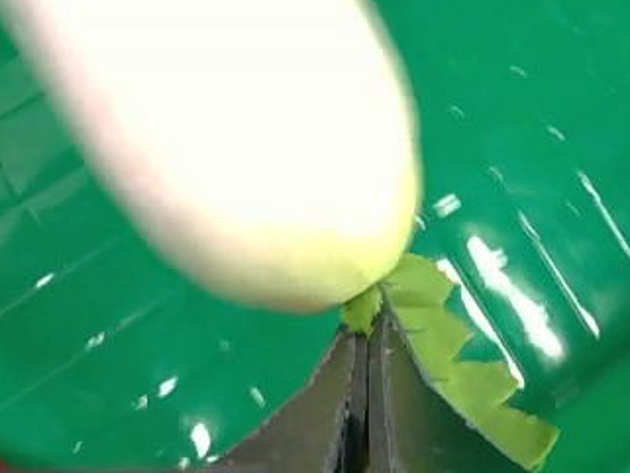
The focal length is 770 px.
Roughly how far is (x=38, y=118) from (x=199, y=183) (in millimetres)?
144

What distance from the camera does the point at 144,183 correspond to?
0.453 feet

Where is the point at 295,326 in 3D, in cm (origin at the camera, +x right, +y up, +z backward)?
(-0.6, -3.1, -26.1)

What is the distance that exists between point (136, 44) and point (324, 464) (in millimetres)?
83

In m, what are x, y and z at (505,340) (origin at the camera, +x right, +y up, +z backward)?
(0.067, -0.036, -0.265)

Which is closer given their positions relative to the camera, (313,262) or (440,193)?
(313,262)

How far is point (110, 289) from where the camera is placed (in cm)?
25.8

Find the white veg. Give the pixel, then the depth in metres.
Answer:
(181, 42), 0.132 metres

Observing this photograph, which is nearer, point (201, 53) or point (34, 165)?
point (201, 53)

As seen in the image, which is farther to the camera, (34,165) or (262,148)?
(34,165)

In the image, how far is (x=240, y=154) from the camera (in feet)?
0.435

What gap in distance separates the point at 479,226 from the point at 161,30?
0.159m

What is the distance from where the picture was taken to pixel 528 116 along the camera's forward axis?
0.872ft

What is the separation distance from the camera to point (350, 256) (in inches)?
5.40

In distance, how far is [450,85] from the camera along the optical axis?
10.41 inches

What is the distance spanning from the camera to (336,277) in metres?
0.138

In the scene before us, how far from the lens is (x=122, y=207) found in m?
0.259
